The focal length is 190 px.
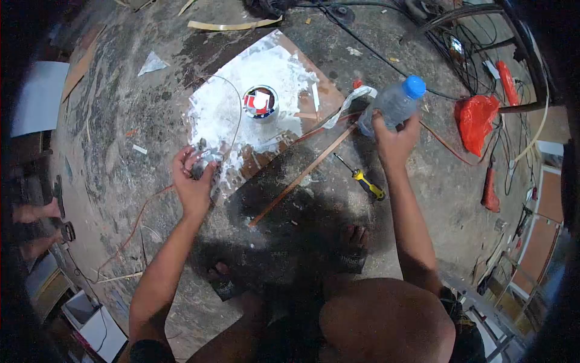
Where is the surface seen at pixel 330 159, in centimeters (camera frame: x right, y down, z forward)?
(9.2, -6.5, 44.4)

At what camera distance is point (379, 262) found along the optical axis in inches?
20.38

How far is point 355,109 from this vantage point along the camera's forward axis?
418 millimetres

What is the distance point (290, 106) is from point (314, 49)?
0.18 meters

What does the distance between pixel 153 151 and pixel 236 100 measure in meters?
0.29

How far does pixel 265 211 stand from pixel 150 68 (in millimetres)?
589

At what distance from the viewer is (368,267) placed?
0.52 m

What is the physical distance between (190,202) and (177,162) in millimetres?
85

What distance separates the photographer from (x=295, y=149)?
0.43m

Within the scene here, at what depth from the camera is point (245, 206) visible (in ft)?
1.50

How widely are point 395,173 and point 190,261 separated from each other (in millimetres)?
597

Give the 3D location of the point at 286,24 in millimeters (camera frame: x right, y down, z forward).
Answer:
(-16, -443, 365)

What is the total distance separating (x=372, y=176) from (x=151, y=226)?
0.68m

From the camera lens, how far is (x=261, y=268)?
48.4cm

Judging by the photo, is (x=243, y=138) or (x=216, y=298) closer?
(x=243, y=138)

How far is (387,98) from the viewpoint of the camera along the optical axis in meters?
0.24

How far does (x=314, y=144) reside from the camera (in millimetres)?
434

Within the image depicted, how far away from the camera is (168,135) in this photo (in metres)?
0.41

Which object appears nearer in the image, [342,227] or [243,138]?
[243,138]

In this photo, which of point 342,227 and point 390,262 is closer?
point 342,227

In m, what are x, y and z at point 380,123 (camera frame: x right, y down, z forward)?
(0.155, -0.110, 0.289)
